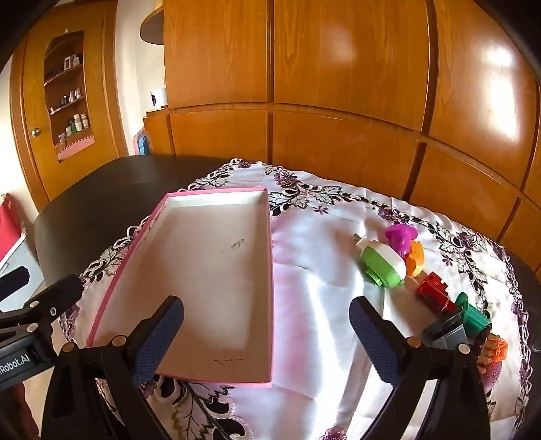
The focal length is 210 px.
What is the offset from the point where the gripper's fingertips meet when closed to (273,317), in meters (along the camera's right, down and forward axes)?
(0.005, 0.037, 0.051)

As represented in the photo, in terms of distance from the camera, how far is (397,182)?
431 millimetres

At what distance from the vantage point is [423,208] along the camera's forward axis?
378 millimetres

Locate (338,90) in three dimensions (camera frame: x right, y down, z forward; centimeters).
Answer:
(16.2, -32.5, 35.7)

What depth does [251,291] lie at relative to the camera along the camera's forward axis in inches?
9.29

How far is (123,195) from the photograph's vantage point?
17.83 inches

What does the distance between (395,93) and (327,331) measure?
0.471 meters

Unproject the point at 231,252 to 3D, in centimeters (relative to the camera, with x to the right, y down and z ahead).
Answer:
(-4.7, 2.1, 28.4)

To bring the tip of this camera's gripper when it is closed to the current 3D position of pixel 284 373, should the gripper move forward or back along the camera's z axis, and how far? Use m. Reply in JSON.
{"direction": "forward", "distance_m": 0.036}

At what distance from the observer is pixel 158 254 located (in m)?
0.282

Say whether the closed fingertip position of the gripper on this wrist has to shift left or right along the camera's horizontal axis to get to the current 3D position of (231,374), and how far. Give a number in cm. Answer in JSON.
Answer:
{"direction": "left", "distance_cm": 3.4}

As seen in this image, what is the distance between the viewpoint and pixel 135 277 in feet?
0.814

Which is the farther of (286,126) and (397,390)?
(286,126)

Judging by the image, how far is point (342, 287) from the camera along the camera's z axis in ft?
0.796

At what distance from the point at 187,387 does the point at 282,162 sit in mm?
535

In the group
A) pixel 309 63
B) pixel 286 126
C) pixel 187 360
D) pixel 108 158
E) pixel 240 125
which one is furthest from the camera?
pixel 108 158

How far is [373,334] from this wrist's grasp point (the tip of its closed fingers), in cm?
7.0

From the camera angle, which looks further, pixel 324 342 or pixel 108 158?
pixel 108 158

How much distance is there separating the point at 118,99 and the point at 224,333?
2.089 metres

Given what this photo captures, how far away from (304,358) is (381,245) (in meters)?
0.167

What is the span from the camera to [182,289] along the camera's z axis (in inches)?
9.32

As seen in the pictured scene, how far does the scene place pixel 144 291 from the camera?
9.13 inches

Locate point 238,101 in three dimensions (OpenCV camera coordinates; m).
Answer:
(-0.073, -0.361, 0.468)

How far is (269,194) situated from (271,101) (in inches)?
10.34

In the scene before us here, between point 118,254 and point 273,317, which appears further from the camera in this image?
point 118,254

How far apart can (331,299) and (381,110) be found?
1.346 feet

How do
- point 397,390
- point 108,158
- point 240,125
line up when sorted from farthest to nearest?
point 108,158 > point 240,125 > point 397,390
